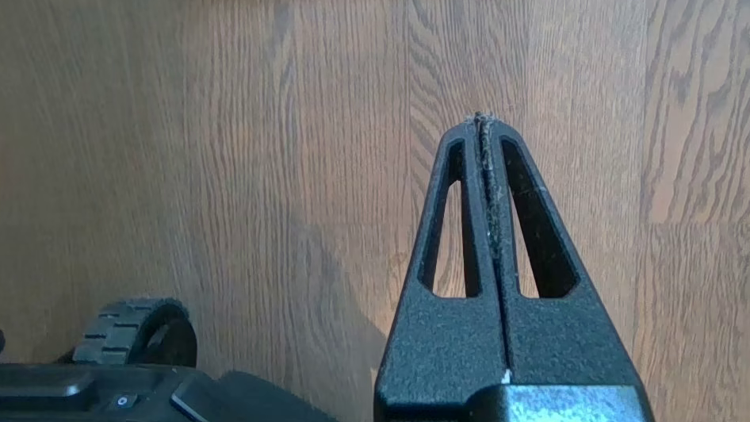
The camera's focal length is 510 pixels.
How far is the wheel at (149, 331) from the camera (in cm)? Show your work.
True size: about 10.2 cm
Edges: (87, 330), (194, 333)
Size in the image = sqrt((194 - 87)^2 + (333 - 330)^2) = 107 px
Depth = focal length * true size / size in the image = 510 * 10.2 / 107 = 48.6 cm
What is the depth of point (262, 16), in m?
0.541
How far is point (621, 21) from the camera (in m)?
0.527
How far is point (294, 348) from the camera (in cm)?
58.9
